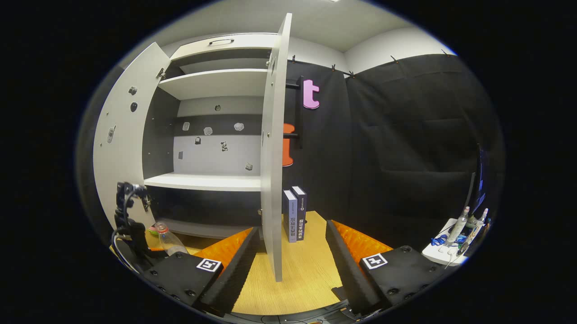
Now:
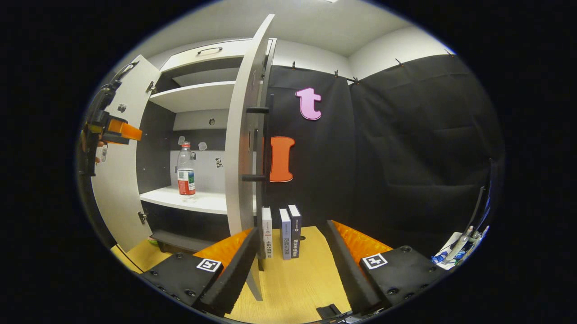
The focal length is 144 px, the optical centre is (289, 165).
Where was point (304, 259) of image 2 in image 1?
[309, 241]
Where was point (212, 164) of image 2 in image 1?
[218, 148]
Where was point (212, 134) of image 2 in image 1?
[217, 119]
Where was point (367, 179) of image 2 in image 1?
[363, 165]
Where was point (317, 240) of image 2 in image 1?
[319, 224]
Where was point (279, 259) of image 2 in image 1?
[285, 242]
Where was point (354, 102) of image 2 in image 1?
[349, 94]
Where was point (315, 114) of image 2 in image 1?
[313, 104]
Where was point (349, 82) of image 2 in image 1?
[345, 75]
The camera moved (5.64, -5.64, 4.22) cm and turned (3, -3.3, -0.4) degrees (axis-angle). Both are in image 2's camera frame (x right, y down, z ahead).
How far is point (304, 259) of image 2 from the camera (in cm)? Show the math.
In image 1: (309, 241)
Lens distortion: too large to triangulate
Estimated depth ≈ 56.1 cm
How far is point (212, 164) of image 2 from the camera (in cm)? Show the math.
In image 1: (218, 148)
Lens distortion: too large to triangulate
Estimated depth ≈ 64.1 cm
